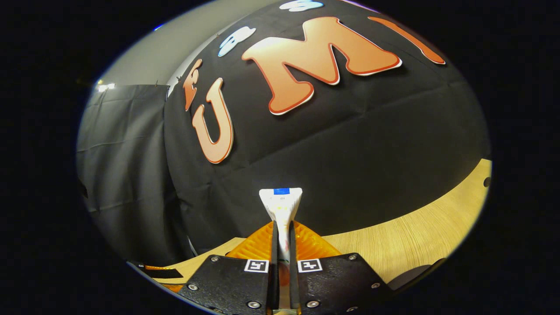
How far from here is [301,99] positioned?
269 mm

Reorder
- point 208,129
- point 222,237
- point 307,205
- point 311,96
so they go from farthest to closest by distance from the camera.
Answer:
point 222,237 > point 208,129 > point 307,205 > point 311,96

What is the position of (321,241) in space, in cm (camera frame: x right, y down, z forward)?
(3.1, 7.2, 9.2)

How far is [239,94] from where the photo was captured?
358 mm

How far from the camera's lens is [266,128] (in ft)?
1.11

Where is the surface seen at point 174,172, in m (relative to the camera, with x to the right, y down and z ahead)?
(-0.606, 0.067, 0.620)

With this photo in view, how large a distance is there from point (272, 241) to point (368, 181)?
23.5cm

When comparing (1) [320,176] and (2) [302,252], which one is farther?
(1) [320,176]

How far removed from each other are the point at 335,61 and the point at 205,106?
1.659 ft

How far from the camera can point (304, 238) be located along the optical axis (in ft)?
0.33

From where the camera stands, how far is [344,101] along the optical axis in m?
0.23

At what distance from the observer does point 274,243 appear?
3.66 inches

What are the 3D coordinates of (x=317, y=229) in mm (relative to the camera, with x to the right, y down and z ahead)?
(95, 205, 326)

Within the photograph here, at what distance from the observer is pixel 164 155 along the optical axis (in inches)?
24.45

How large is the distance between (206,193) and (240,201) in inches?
9.68

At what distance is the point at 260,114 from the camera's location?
0.34 m

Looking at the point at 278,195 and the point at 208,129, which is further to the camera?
the point at 208,129

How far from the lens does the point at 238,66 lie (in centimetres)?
33.9

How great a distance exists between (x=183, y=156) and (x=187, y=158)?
30mm

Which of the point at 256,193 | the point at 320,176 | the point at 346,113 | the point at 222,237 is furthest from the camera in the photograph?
the point at 222,237

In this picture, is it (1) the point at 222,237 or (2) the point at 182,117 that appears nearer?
(1) the point at 222,237

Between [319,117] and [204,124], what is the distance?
0.47m

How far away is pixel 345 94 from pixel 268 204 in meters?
0.26
